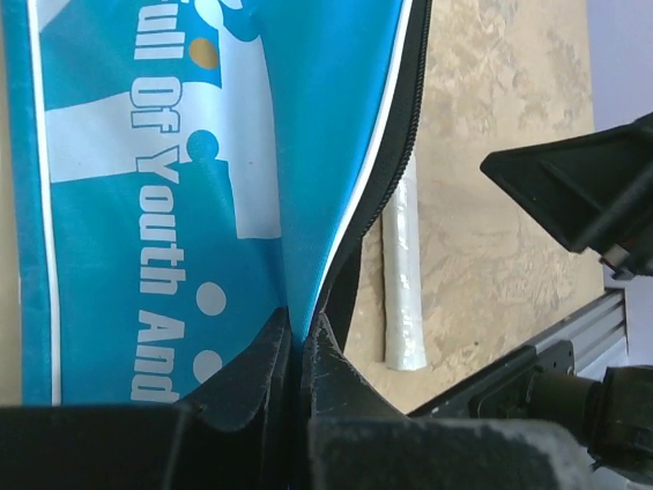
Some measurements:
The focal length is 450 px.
* **the surface at (171,312) z-depth:** 16.6 centimeters
* **the surface at (52,113) depth (from camera):** 18.1 centimeters
* **estimated depth of the surface at (577,187):** 22.5 centimeters
* **depth of the surface at (116,31):** 17.5 centimeters
